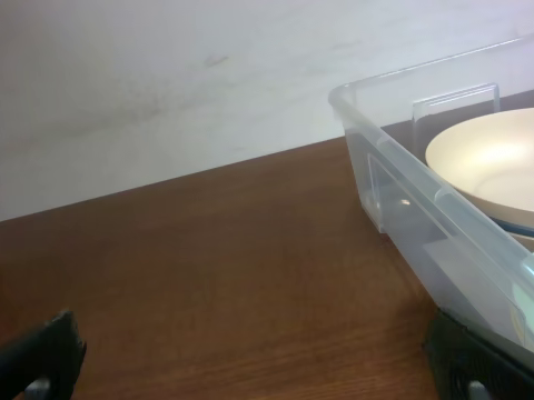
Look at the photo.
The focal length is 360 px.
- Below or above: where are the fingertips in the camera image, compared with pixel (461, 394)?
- Above.
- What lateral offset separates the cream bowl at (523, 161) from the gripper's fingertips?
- 27.3 centimetres right.
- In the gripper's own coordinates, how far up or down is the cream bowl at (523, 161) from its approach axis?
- 5.2 centimetres down.
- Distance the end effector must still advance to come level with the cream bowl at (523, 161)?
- 27.6 centimetres.
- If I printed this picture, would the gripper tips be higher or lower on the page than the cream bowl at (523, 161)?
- Lower.
